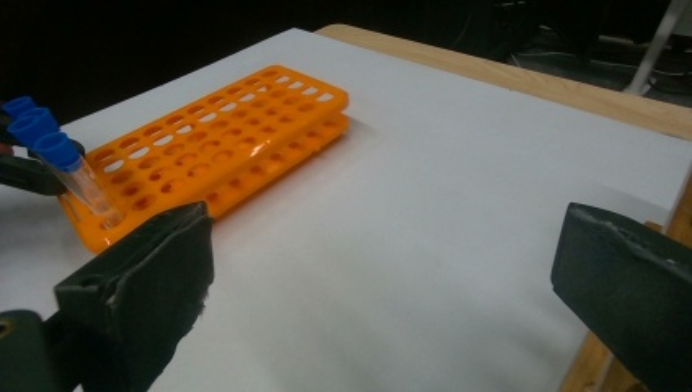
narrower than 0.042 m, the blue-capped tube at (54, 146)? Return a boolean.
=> True
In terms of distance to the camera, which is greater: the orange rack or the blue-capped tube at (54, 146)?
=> orange rack
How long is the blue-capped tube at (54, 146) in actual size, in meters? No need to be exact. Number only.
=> 0.07
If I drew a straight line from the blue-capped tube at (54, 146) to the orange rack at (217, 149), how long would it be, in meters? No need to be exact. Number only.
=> 0.11
